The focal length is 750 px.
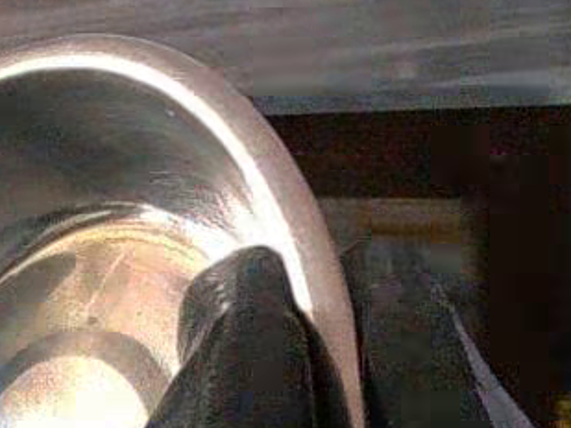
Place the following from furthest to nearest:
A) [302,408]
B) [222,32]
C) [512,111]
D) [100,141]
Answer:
[222,32], [512,111], [100,141], [302,408]

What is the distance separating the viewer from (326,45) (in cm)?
51.2

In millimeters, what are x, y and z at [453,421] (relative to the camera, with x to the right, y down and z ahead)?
(14, 18, 64)

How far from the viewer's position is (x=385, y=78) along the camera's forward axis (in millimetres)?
441

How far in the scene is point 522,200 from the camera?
47.0 cm

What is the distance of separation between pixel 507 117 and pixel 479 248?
101mm

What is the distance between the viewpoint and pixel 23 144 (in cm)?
14.9

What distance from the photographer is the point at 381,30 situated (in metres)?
0.522

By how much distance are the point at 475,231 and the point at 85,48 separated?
1.325 ft

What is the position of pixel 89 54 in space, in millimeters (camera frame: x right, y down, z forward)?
(-33, -26, 123)

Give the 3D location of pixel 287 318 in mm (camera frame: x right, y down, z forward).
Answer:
(0, 11, 76)

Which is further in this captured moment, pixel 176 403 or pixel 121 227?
pixel 121 227

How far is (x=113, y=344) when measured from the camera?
0.145 m

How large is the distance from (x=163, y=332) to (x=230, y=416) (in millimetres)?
75

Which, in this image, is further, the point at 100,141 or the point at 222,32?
the point at 222,32

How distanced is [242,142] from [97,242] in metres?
0.068

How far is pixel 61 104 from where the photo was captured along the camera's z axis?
13.5cm

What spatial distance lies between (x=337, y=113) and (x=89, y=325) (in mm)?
324

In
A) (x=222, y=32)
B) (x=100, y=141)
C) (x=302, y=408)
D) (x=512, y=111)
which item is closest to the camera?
(x=302, y=408)

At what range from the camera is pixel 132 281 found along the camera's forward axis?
14.6 centimetres

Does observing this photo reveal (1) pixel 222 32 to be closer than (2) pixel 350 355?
No

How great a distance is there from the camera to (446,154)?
1.523 feet

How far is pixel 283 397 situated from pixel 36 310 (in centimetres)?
11.1
